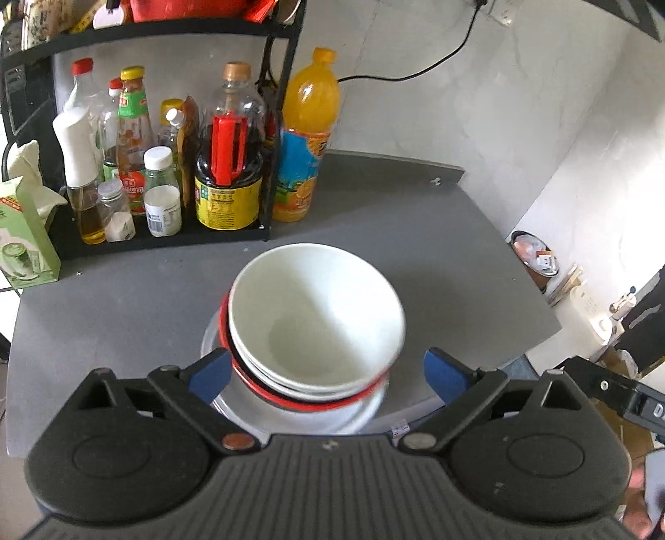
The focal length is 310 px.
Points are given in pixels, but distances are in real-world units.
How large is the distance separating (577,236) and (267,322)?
1242mm

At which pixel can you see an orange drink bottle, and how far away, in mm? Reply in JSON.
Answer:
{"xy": [306, 137], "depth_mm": 401}

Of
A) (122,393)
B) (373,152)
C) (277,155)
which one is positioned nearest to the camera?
(122,393)

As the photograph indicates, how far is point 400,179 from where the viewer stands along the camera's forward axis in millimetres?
740

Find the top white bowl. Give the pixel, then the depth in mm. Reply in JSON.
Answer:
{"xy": [316, 311], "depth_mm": 338}

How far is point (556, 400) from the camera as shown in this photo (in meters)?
0.07

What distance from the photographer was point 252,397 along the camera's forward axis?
28.7 cm

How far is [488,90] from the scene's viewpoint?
60.3 centimetres

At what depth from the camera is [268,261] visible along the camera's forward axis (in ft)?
0.97

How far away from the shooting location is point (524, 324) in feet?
1.75

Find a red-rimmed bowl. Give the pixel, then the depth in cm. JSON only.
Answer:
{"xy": [290, 403], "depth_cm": 23.3}

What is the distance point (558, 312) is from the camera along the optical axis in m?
0.72

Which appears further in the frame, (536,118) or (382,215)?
(536,118)

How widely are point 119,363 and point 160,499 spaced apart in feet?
1.15

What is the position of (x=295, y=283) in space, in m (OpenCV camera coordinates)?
(-0.036, 0.008, 0.325)

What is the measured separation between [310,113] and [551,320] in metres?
0.66

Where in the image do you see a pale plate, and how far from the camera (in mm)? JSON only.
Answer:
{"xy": [357, 415], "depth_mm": 305}

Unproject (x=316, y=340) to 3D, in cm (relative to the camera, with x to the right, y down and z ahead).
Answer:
(-1.4, 7.0, 33.0)

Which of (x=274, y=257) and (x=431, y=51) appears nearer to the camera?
(x=274, y=257)

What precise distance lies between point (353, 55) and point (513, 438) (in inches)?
24.18

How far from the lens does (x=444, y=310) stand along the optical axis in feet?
1.63
